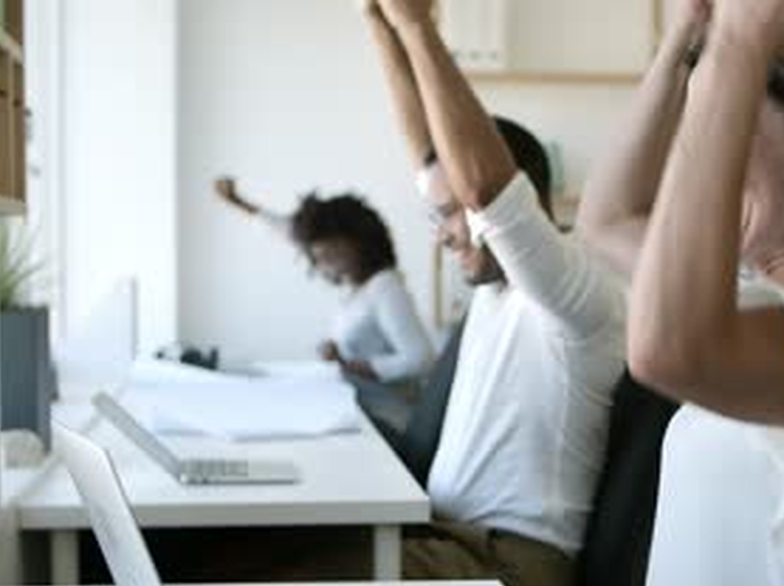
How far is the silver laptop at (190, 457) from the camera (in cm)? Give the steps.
Edges: (94, 403), (301, 479)
Actual size ≈ 32.7 cm
Size in pixels = √((301 - 94)² + (479 - 403)²) = 221 px
Focal length ≈ 1580 px
Depth = focal length · actual size / size in pixels = 1580 · 32.7 / 221 = 233.8 cm
